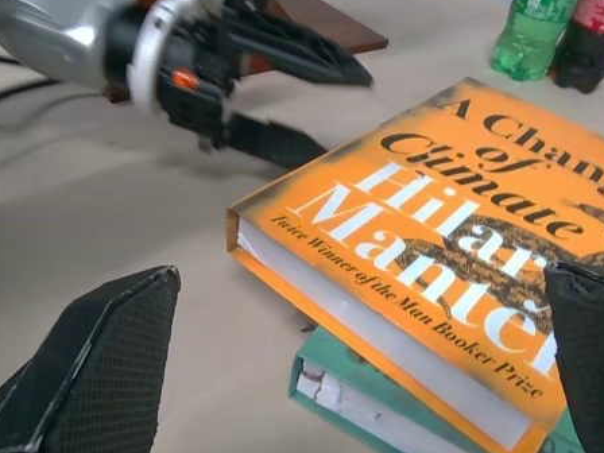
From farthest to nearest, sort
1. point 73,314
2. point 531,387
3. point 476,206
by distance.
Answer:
point 476,206 → point 531,387 → point 73,314

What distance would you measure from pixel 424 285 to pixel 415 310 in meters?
0.015

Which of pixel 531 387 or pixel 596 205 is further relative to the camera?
pixel 596 205

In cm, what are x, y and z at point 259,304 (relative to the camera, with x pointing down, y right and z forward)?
(4.0, -2.2, 27.3)

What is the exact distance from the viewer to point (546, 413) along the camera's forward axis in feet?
0.603

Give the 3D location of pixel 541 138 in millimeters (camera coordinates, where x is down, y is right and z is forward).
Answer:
(-55, 148, 325)

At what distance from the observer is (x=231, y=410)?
228 millimetres

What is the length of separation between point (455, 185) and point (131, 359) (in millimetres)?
226

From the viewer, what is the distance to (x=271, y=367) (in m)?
0.247

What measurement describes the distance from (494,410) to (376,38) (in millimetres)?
444

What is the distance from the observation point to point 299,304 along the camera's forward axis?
9.35 inches

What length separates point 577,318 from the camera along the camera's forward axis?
8.8 cm

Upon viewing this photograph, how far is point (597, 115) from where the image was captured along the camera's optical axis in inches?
20.09

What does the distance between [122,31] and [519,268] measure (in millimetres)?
235

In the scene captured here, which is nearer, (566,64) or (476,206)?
(476,206)

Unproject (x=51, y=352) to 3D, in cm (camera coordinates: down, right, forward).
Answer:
(1.6, -3.2, 6.8)

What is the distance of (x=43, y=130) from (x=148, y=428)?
1.064 ft

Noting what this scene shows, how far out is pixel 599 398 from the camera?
80 millimetres

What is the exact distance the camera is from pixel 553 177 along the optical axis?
29.3 cm

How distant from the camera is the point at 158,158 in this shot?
35.0 centimetres

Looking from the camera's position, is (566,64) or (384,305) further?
(566,64)

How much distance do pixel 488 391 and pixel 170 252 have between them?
178mm

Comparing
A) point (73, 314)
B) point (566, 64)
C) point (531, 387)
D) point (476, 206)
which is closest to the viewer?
point (73, 314)
